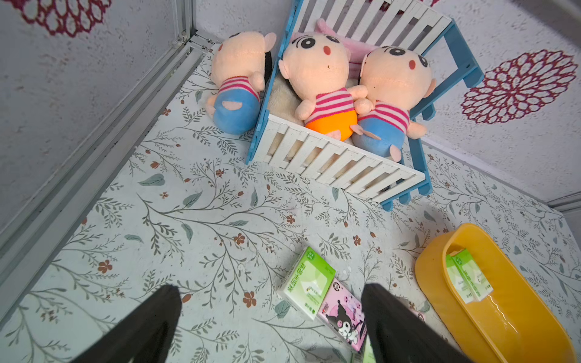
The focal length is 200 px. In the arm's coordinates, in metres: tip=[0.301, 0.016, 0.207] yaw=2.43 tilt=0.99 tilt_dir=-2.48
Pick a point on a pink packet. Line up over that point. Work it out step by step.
Pink packet: at (339, 313)
Spot straight below the gripper: (231, 295)
Gap right in the picture: about 0.143 m
Gap up in the picture: about -0.021 m
Picture right, in the arm's axes = (cos(yaw), sin(yaw)) = (cos(2.43), sin(2.43)) = (-0.757, 0.653)
Picture up, in the arm's axes = (-sin(yaw), cos(yaw)) = (-0.653, -0.757)
Move = gap right * picture right + gap up * picture up = 0.143 * (-0.757, 0.653) + (-0.021) * (-0.653, -0.757) = (-0.095, 0.109) m
Target = tip + move = (0.301, 0.016) + (-0.095, 0.109) = (0.206, 0.125) m
Distance to move = sqrt((-0.095)^2 + 0.109^2) = 0.145 m
Lined up before moving (within 0.02 m)? 0.145 >= 0.02, so no
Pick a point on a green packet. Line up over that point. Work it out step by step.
Green packet: at (305, 285)
Spot straight below the gripper: (231, 295)
Gap right in the picture: about 0.094 m
Gap up in the picture: about 0.011 m
Picture right, in the arm's axes = (cos(yaw), sin(yaw)) = (cos(2.43), sin(2.43)) = (-0.757, 0.653)
Picture up, in the arm's axes = (-sin(yaw), cos(yaw)) = (-0.653, -0.757)
Move = gap right * picture right + gap up * picture up = 0.094 * (-0.757, 0.653) + 0.011 * (-0.653, -0.757) = (-0.078, 0.053) m
Target = tip + move = (0.301, 0.016) + (-0.078, 0.053) = (0.223, 0.069) m
Distance to move = sqrt((-0.078)^2 + 0.053^2) = 0.094 m
Lined up before moving (within 0.02 m)? 0.094 >= 0.02, so no
